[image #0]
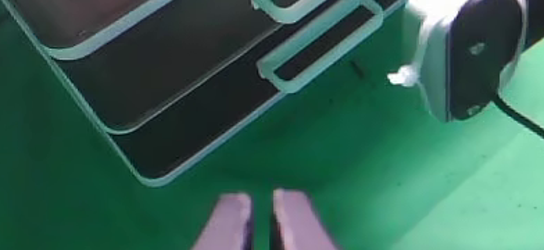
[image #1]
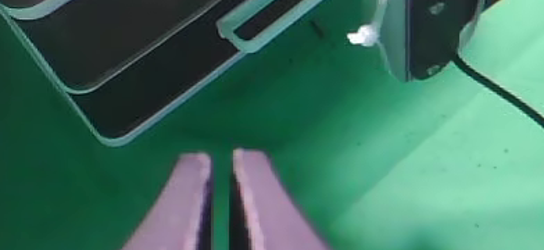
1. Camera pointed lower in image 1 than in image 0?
yes
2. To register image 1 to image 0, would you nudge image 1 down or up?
down
